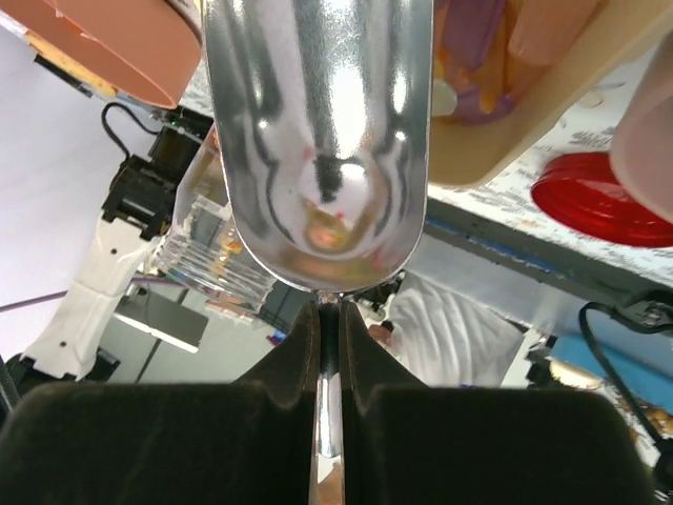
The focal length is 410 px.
1. How far is the point at (547, 220) from where the picture was taken in inches?
10.1
2. Which has the lower depth value, the point at (142, 365) or the point at (646, 223)?
point at (646, 223)
3. Compute the depth of the point at (28, 276) in camera coordinates. Report lengths in inches.
28.5
4. Could you estimate how far the point at (34, 108) is from the camera in inches?
25.0
5. Of the point at (115, 283) and the point at (576, 477), is the latter farther from the camera? True or false?
false
